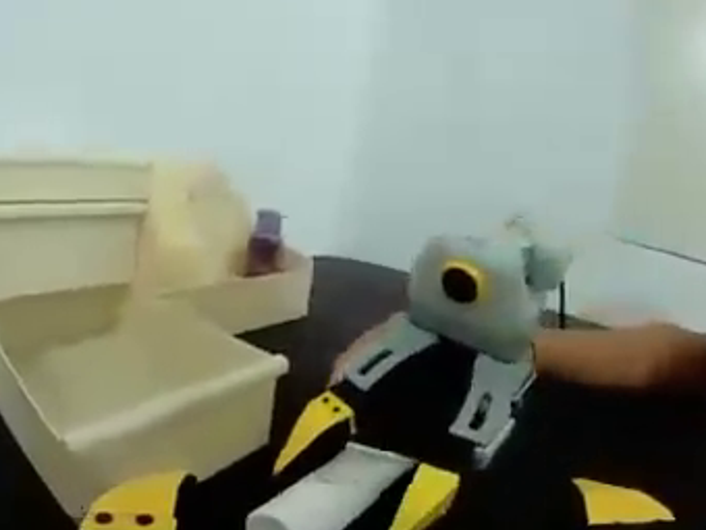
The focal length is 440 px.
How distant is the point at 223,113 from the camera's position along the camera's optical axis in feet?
1.87

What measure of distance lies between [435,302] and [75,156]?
0.24 metres

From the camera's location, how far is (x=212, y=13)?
1.606 ft

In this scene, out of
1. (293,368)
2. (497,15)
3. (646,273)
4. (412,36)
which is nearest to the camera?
(293,368)

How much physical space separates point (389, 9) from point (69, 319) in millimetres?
814

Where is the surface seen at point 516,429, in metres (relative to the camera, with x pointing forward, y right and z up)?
(0.292, 0.119, -0.121)

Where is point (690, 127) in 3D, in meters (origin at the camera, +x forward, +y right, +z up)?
(0.551, 0.558, 0.242)

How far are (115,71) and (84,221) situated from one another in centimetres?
26.6

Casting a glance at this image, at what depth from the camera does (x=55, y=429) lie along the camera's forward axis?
4.81 inches

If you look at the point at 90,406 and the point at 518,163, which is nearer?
the point at 90,406

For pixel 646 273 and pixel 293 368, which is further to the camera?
pixel 646 273

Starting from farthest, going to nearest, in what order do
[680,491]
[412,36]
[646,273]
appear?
[412,36]
[646,273]
[680,491]

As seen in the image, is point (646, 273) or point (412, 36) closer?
point (646, 273)

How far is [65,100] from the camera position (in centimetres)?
36.5

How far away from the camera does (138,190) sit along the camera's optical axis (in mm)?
274

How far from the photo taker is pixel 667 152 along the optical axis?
57.8 centimetres

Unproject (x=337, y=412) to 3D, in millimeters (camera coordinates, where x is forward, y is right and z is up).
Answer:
(224, -9, -78)

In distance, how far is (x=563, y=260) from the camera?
8.97 inches

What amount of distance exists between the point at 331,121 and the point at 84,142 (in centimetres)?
47.6

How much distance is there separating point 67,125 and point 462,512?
1.603ft

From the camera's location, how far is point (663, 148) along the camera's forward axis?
58.1 cm

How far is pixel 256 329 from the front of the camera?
0.42 metres

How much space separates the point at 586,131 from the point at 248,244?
577 millimetres
